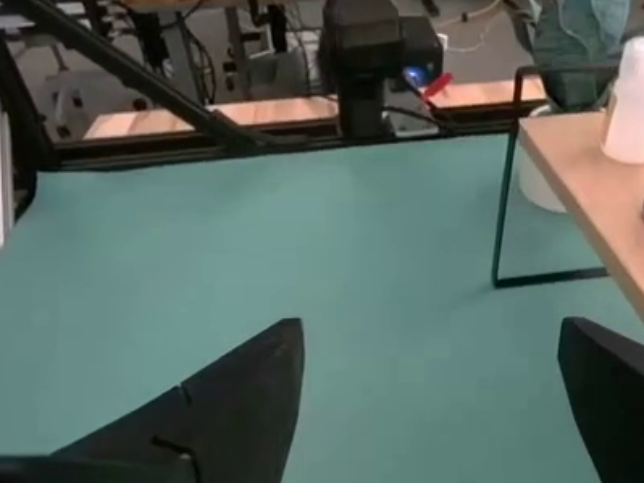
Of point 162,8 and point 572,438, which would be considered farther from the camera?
point 162,8

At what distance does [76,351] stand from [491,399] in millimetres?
305

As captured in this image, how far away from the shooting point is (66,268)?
499 mm

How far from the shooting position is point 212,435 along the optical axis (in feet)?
0.211

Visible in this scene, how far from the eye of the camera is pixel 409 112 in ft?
2.002

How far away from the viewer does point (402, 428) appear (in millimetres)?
326

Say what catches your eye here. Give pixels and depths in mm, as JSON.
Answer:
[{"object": "mat", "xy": [288, 243], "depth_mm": 488}]

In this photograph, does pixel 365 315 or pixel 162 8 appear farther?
pixel 162 8

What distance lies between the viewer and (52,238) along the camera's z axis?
0.539 meters

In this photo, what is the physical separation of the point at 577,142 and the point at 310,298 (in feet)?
0.764

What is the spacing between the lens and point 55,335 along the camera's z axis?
0.433 m

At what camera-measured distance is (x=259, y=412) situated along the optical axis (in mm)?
79

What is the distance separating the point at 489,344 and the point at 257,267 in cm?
21.0

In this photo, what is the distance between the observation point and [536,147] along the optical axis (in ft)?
0.973

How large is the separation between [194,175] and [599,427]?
22.06 inches

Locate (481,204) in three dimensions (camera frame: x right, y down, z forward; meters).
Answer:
(0.157, -0.037, 0.500)

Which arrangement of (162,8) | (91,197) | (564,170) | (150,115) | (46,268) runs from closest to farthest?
(564,170) < (46,268) < (91,197) < (150,115) < (162,8)

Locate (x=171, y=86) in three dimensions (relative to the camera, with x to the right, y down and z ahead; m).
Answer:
(-0.153, -0.161, 0.579)
